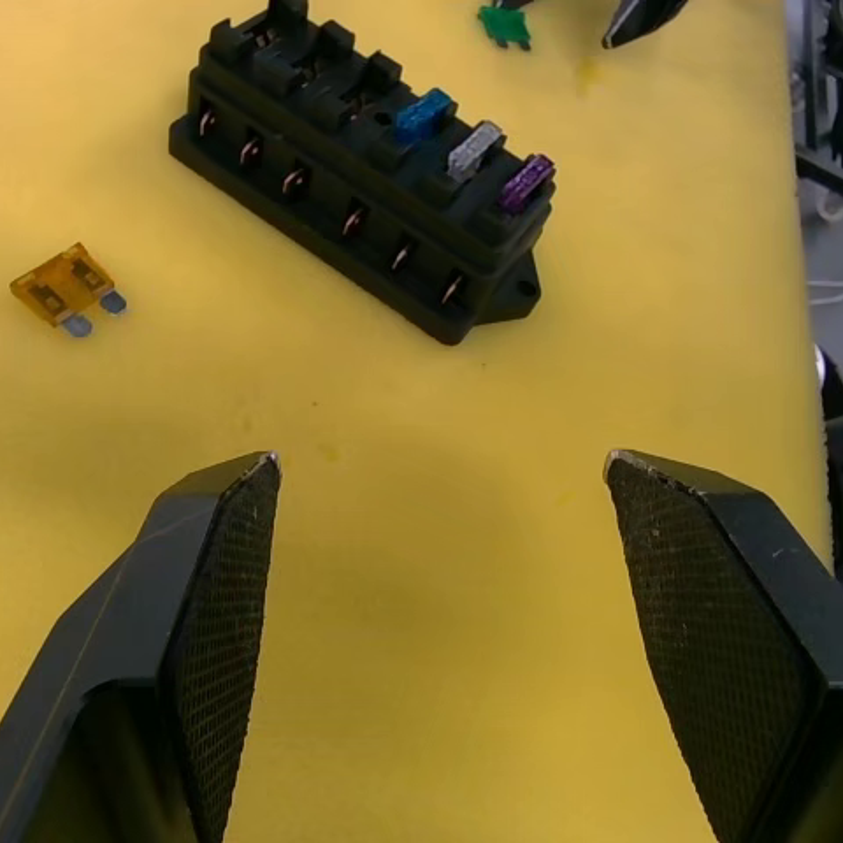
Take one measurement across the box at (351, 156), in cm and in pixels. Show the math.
Actual size ≈ 10.2 cm
Endpoints: (199, 57), (538, 279)
Size in pixels = √((538 − 199)² + (279 − 57)²) = 405 px
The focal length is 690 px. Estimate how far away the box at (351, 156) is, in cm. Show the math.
Depth = focal length × actual size / size in pixels = 690 × 10.2 / 405 = 17.4 cm
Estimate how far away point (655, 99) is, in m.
0.26
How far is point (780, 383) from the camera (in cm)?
20.5
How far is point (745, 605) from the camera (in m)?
0.06
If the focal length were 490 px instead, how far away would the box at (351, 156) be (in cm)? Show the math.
Depth = focal length × actual size / size in pixels = 490 × 10.2 / 405 = 12.3 cm
